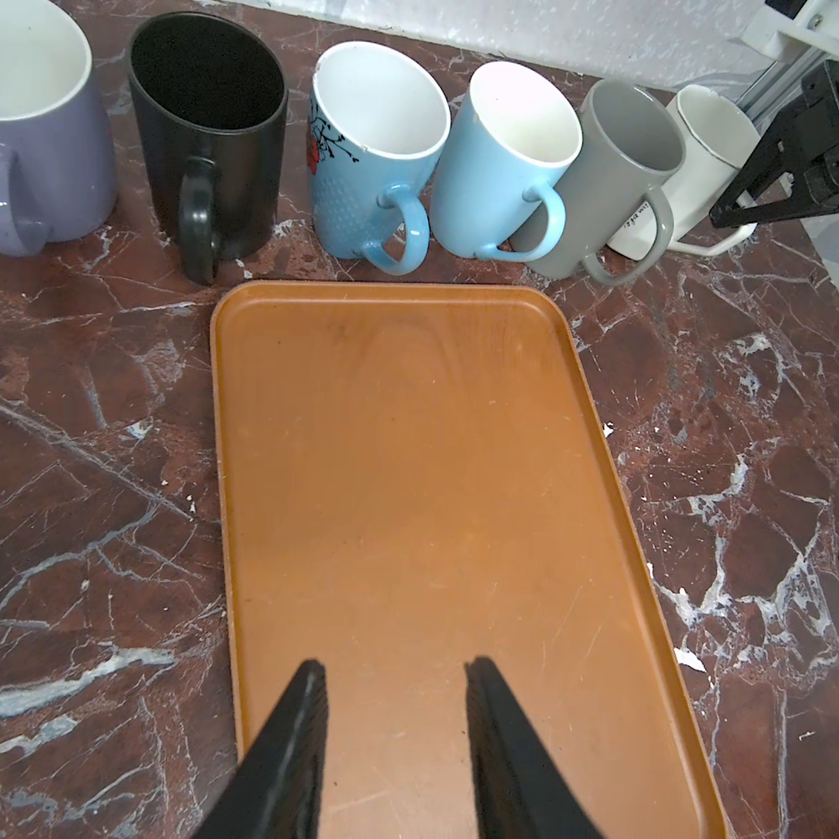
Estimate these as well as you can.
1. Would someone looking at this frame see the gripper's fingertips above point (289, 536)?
No.
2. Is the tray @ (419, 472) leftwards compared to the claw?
No.
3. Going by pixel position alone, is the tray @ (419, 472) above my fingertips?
Yes.
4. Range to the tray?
0.308 meters.
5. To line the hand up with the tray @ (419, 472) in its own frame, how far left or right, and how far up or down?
0.018 meters right / 0.081 meters down.
